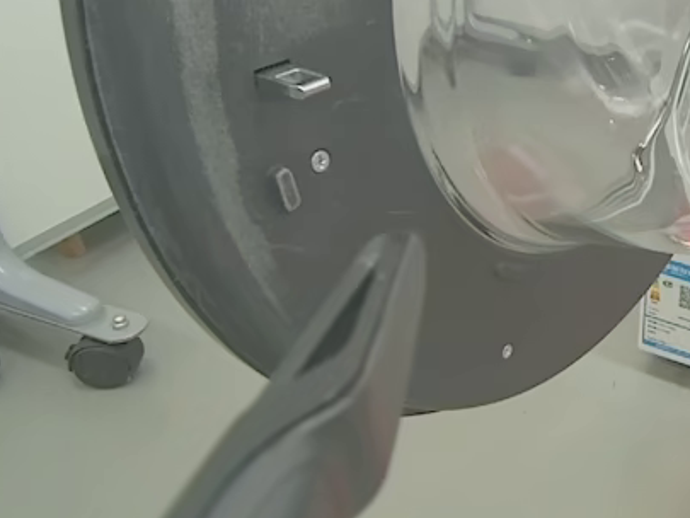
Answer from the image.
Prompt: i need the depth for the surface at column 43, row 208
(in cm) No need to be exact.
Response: It's roughly 99cm from the lens.

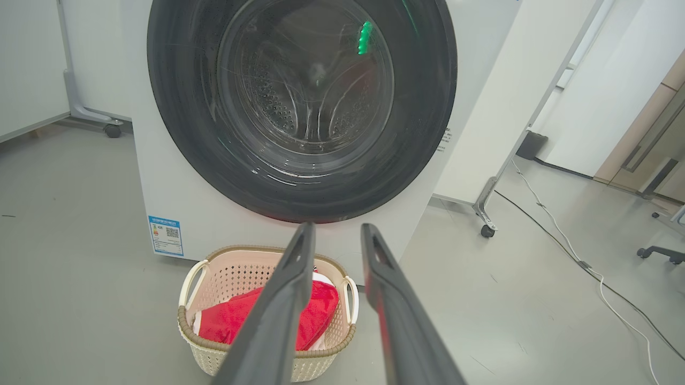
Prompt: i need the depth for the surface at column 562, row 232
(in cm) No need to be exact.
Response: It's roughly 145cm from the lens.

